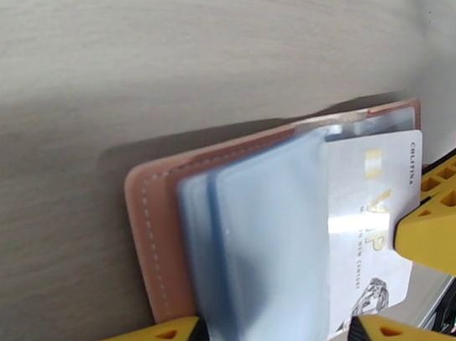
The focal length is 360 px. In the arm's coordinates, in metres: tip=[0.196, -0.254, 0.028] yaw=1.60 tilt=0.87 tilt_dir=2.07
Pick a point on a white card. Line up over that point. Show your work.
White card: pixel (368, 229)
Going straight down, the gripper lands at: (251, 329)
Error right in the picture ≈ 0.059 m
Error up in the picture ≈ 0.018 m
Picture right, in the arm's axes = (cos(yaw), sin(yaw)) = (cos(1.60), sin(1.60)) = (-0.029, 1.000)
Picture up, in the arm's axes = (-sin(yaw), cos(yaw)) = (-1.000, -0.029)
Move = error right × picture right + error up × picture up = 0.059 × (-0.029, 1.000) + 0.018 × (-1.000, -0.029) = (-0.020, 0.058) m
Target = tip + move = (0.196, -0.254) + (-0.020, 0.058) = (0.176, -0.196) m
Distance to move = √((-0.020)² + 0.058²) = 0.061 m
Lined up to begin with (within 0.02 m)? 0.061 ≥ 0.02, so no
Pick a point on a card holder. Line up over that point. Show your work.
Card holder: pixel (147, 238)
Going straight down, the gripper lands at: (251, 329)
Error right in the picture ≈ -0.026 m
Error up in the picture ≈ 0.033 m
Picture right, in the arm's axes = (cos(yaw), sin(yaw)) = (cos(1.60), sin(1.60)) = (-0.029, 1.000)
Picture up, in the arm's axes = (-sin(yaw), cos(yaw)) = (-1.000, -0.029)
Move = error right × picture right + error up × picture up = -0.026 × (-0.029, 1.000) + 0.033 × (-1.000, -0.029) = (-0.032, -0.027) m
Target = tip + move = (0.196, -0.254) + (-0.032, -0.027) = (0.164, -0.281) m
Distance to move = √((-0.032)² + (-0.027)²) = 0.042 m
Lined up to begin with (within 0.02 m)? 0.042 ≥ 0.02, so no
